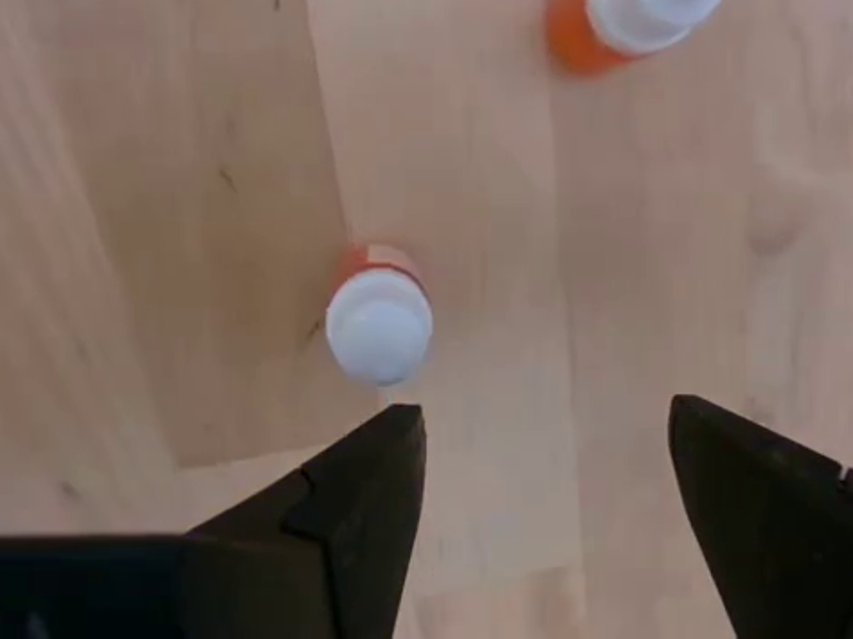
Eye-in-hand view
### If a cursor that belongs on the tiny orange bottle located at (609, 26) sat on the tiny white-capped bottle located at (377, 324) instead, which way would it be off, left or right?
left

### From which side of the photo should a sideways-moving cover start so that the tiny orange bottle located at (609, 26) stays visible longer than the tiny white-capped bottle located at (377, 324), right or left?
left

